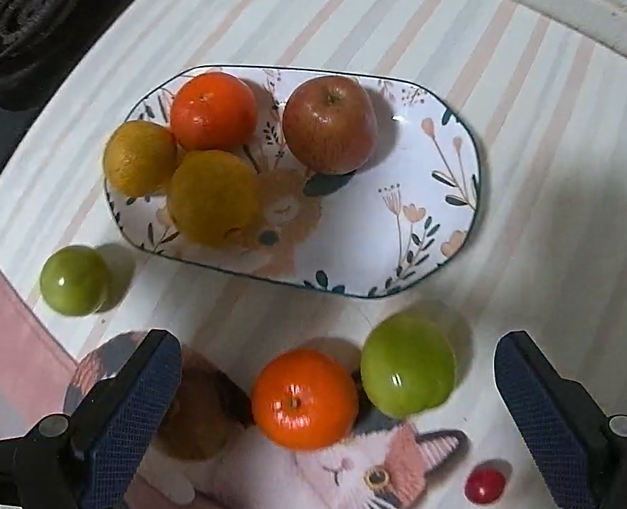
(1) i need the depth for the brown fruit located at (199,425)
Solution: 24 cm
(2) Find the depth of point (168,142).
Solution: 29 cm
(3) Say whether point (402,332) is located less than 40 cm from the camera that shot this. Reply YES or NO.
Solution: YES
(4) What is the Euclidean distance between point (460,3) and the brown fruit located at (199,425)?
Solution: 40 cm
(5) What's the depth to point (138,382)?
Solution: 9 cm
(6) Is point (352,370) less than 14 cm away from where the picture was taken? Reply YES or NO.
Solution: NO
(7) distance from point (516,244) to point (38,0)?
Solution: 63 cm
